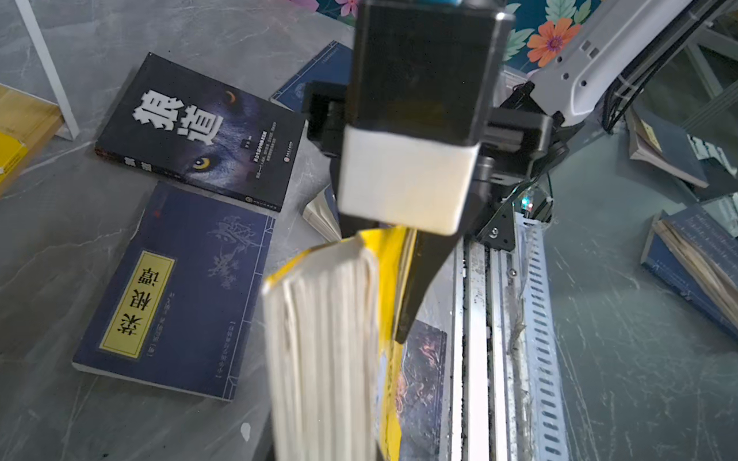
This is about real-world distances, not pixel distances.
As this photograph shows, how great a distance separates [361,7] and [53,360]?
36.7 cm

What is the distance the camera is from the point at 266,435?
1.071 feet

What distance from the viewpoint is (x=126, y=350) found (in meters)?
0.300

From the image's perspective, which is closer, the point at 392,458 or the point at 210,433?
the point at 392,458

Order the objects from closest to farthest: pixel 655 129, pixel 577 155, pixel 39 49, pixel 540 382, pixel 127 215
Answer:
1. pixel 39 49
2. pixel 127 215
3. pixel 540 382
4. pixel 577 155
5. pixel 655 129

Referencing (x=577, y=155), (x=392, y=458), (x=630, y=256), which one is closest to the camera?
(x=392, y=458)

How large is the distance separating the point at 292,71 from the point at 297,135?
0.458 feet

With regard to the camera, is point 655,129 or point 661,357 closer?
point 661,357

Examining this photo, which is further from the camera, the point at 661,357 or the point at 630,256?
the point at 630,256

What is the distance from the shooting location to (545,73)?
1.493 ft

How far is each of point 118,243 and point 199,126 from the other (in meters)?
0.159

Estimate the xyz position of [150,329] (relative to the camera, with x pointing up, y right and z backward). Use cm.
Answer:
(-8.0, -19.1, -31.7)

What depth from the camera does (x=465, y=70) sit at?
0.261 feet

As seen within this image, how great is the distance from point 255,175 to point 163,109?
0.436 ft

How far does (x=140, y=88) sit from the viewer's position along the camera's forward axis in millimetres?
429

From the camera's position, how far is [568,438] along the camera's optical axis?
425mm

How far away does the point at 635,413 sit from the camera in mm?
470

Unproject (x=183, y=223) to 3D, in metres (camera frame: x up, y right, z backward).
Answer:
(0.006, -0.193, -0.377)

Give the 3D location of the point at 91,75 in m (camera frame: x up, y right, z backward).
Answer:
(0.181, -0.346, -0.443)

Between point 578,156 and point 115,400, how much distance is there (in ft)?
2.438

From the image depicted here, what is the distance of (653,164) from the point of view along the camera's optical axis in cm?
75.5

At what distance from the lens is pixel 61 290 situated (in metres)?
0.319

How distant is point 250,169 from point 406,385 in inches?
10.99
